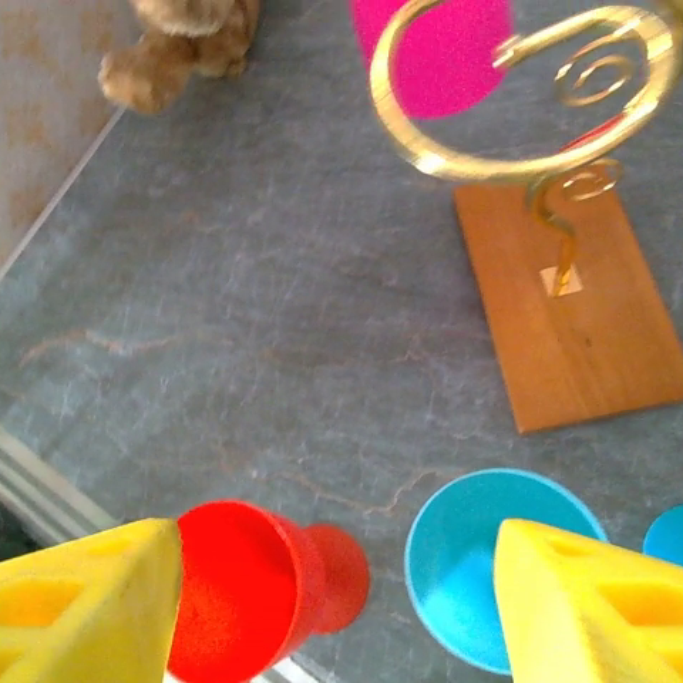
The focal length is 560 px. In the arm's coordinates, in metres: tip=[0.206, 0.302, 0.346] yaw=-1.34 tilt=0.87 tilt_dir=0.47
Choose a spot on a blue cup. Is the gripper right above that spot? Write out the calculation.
Blue cup: pixel (450, 548)
Spot straight below the gripper: (459, 556)
Offset right in the picture ~ -0.004 m
Offset up in the picture ~ 0.004 m
Picture right, in the arm's axes = (cos(yaw), sin(yaw)) = (cos(-1.34), sin(-1.34)) = (0.229, -0.973)
Picture up, in the arm's axes = (-sin(yaw), cos(yaw)) = (0.973, 0.229)
Move = offset right * picture right + offset up * picture up = -0.004 * (0.229, -0.973) + 0.004 * (0.973, 0.229) = (0.003, 0.005) m
New position = tip + move = (0.206, 0.302) + (0.003, 0.005) = (0.209, 0.307) m
Distance to move = sqrt(0.003**2 + 0.005**2) = 0.006 m
Lined up (within 0.02 m)? 0.006 < 0.02, so yes
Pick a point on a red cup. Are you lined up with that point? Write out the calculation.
Red cup: pixel (269, 582)
Spot straight below the gripper: (459, 556)
Offset right in the picture ~ -0.108 m
Offset up in the picture ~ -0.014 m
Picture right, in the arm's axes = (cos(yaw), sin(yaw)) = (cos(-1.34), sin(-1.34)) = (0.229, -0.973)
Picture up, in the arm's axes = (-sin(yaw), cos(yaw)) = (0.973, 0.229)
Move = offset right * picture right + offset up * picture up = -0.108 * (0.229, -0.973) + (-0.014) * (0.973, 0.229) = (-0.038, 0.102) m
New position = tip + move = (0.206, 0.302) + (-0.038, 0.102) = (0.168, 0.404) m
Distance to move = sqrt((-0.038)**2 + 0.102**2) = 0.109 m
Lined up (within 0.02 m)? 0.109 >= 0.02, so no
